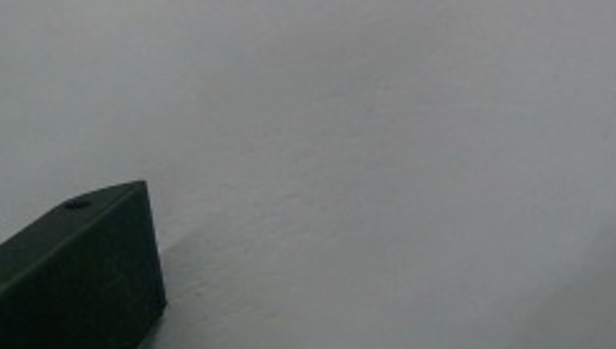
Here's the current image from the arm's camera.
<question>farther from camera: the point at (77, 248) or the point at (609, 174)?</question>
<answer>The point at (609, 174)</answer>
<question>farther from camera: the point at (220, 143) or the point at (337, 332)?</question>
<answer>The point at (220, 143)</answer>
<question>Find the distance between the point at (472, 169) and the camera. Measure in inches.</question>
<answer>4.1 inches</answer>
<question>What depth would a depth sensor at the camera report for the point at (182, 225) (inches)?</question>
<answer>4.2 inches</answer>
